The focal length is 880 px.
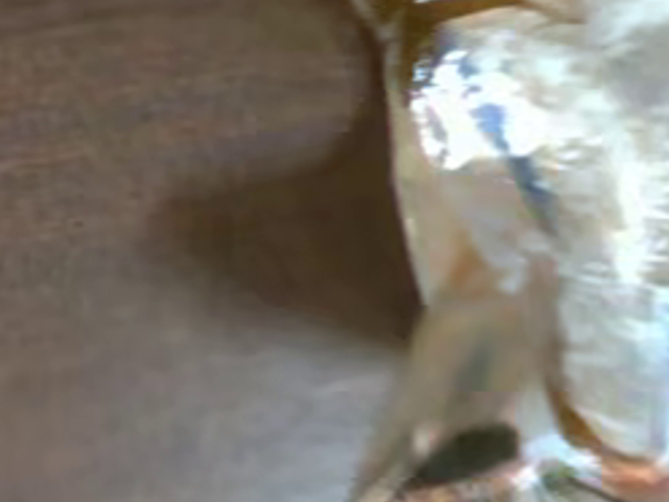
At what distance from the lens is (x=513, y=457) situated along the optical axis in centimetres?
13.5

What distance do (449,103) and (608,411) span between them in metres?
0.059

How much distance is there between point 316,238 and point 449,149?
3.4cm

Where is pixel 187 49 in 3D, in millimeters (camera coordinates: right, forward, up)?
(-26, 156, 36)

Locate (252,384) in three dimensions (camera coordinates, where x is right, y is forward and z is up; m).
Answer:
(-0.015, 0.172, -0.025)

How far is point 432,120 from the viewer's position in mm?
147

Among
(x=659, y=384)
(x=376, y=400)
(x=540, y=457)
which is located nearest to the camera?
(x=540, y=457)

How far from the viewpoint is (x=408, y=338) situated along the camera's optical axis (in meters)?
0.177

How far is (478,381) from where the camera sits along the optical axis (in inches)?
5.51

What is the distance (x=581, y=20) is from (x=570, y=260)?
4.2 centimetres

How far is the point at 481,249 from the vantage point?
0.488 feet

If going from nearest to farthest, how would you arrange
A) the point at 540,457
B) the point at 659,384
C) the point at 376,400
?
the point at 540,457 < the point at 659,384 < the point at 376,400

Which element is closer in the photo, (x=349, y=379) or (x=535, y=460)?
(x=535, y=460)

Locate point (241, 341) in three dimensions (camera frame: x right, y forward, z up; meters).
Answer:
(-0.017, 0.169, -0.017)

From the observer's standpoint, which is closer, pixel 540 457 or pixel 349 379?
pixel 540 457

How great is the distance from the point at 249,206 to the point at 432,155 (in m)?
0.037

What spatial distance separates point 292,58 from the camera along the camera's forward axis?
0.161 metres

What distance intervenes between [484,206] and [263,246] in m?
0.043

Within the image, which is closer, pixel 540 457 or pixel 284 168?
pixel 540 457

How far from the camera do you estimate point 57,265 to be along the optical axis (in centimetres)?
15.9

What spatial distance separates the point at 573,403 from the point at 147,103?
0.089 meters

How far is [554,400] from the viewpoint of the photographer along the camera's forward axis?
137 mm

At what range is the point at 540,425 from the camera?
13.4cm
